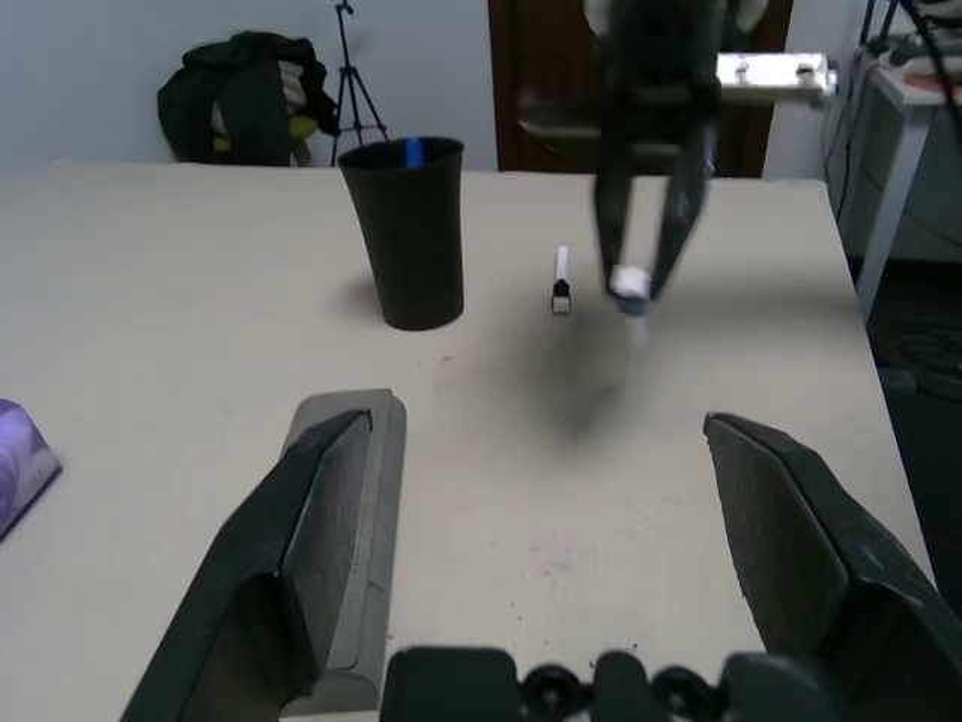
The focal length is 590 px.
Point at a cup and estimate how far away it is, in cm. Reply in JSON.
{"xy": [402, 224], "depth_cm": 36.8}
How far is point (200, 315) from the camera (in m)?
0.469
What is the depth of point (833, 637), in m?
0.073
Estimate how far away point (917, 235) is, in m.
1.797
